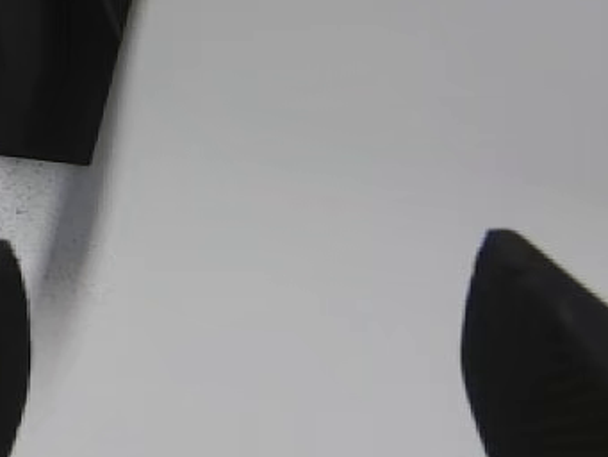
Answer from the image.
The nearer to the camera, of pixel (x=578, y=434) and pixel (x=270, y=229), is pixel (x=578, y=434).
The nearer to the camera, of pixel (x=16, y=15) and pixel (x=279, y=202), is pixel (x=16, y=15).
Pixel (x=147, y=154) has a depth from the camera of 40.7cm.
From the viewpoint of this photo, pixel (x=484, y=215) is 41.3cm away.
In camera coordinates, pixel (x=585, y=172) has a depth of 43.4cm.
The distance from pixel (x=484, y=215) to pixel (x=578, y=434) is 32.8cm.
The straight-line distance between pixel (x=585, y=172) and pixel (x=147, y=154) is 21.2cm.
